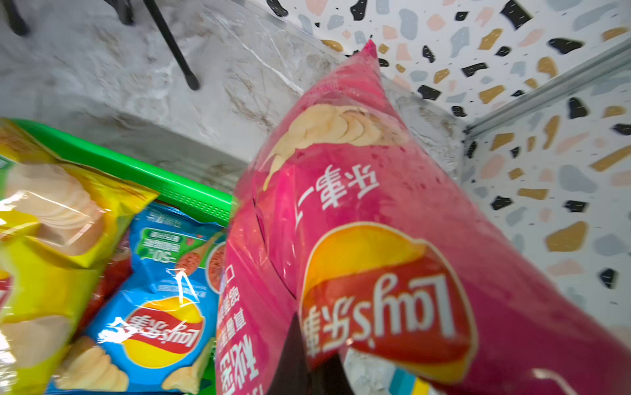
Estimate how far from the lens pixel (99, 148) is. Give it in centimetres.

About 25.5 centimetres.

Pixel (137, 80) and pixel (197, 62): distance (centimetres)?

Roughly 10.2 centimetres in a straight line.

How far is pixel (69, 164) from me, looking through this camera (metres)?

It's about 0.220 metres away.

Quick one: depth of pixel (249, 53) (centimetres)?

43.7 centimetres, roughly.

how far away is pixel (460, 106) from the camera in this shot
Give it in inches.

It's 22.0 inches away.

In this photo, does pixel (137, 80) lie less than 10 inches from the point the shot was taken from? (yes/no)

no

